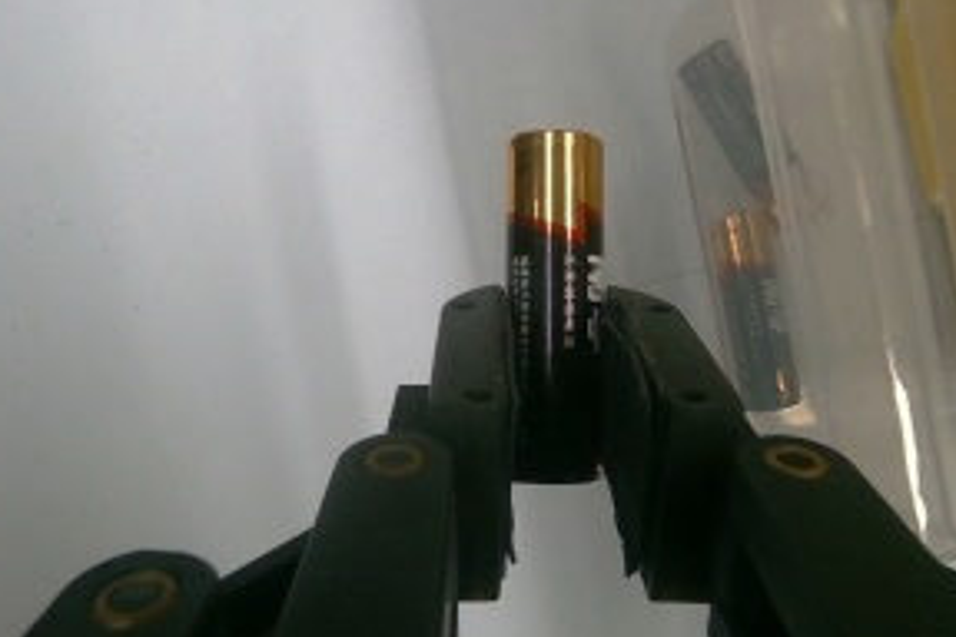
Query: Do you know how wide the AA battery at [552, 157] is, in cm? Number only.
Result: 1.1
Query: Estimate depth: the AA battery at [552, 157]. (in cm) Number only.
Result: 8.7
